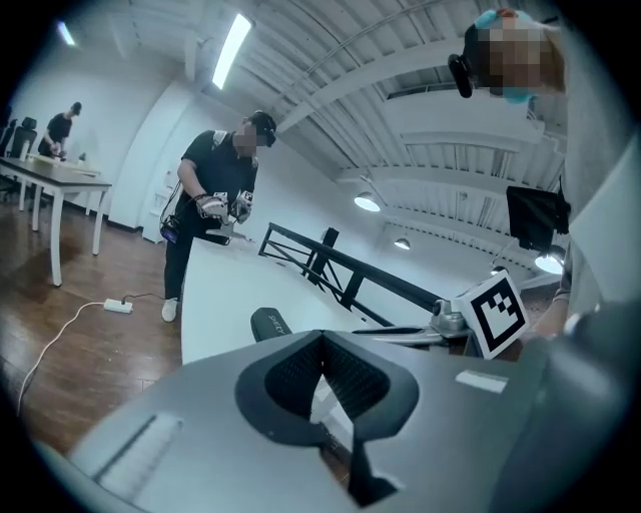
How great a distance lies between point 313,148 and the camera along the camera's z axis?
9.325 ft

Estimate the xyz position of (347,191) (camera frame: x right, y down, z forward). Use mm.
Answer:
(723, -1654, 3800)

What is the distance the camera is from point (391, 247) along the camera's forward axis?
16.492ft

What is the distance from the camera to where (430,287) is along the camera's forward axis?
397.0 cm

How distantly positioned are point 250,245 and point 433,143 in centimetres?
322.9

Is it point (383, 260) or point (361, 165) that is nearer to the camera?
point (361, 165)

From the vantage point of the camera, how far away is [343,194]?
3765mm

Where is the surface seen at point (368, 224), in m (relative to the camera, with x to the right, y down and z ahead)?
(1.596, -0.965, 4.806)

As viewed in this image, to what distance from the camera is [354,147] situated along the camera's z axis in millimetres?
2425

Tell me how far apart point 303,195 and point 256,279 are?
116.99 inches

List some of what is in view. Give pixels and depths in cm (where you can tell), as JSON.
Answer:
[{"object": "person", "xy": [220, 160]}, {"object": "case", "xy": [267, 324], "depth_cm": 24.9}]

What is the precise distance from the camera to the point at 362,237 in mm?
4821

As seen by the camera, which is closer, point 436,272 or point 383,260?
point 436,272

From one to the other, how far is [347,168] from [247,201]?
3143 millimetres

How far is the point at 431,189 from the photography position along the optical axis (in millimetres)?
2426

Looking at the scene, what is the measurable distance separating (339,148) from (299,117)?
1059 millimetres

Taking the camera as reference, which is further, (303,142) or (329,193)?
(329,193)

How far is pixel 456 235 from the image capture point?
3.432 m
